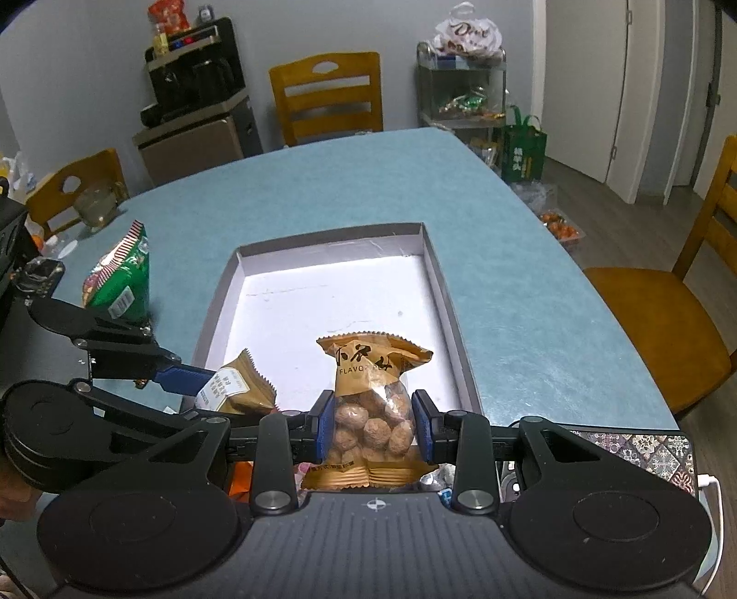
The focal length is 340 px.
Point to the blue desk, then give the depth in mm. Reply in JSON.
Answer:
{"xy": [350, 184], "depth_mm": 462}

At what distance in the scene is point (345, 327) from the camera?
0.919 feet

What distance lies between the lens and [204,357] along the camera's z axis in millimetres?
241

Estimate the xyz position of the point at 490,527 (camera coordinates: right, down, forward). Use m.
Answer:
(0.019, 0.035, 0.046)

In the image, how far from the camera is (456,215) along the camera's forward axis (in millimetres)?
382

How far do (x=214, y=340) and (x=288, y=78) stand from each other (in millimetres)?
1237

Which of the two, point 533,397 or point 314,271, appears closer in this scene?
point 533,397

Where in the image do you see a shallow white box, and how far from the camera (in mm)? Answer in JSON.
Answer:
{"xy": [442, 295], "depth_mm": 256}

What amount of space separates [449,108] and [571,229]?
2.616ft

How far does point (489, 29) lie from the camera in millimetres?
893

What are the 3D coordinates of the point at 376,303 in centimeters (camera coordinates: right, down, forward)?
(-0.1, -0.8, 29.4)

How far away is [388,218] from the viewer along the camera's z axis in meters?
0.39

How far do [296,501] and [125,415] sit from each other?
0.10m

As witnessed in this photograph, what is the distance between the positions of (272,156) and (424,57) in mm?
914

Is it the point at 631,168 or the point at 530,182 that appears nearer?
the point at 530,182

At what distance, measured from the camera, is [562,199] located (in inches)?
71.13

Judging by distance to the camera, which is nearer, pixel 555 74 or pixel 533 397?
pixel 533 397

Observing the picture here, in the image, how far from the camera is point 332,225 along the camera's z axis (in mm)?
393

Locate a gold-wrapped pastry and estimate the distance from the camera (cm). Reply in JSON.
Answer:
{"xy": [240, 390], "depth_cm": 17.7}

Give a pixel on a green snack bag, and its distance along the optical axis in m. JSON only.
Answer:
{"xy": [122, 279], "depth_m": 0.248}

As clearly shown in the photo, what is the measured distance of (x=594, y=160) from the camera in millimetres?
1926
